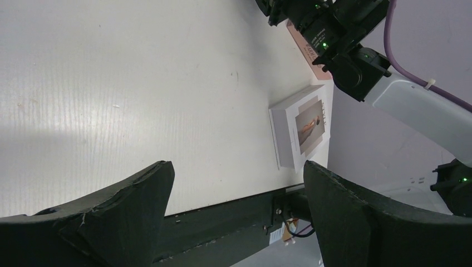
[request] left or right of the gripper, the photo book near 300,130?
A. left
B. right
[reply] B
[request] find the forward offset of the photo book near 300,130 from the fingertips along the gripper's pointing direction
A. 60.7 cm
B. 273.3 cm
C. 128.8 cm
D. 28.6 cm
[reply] D
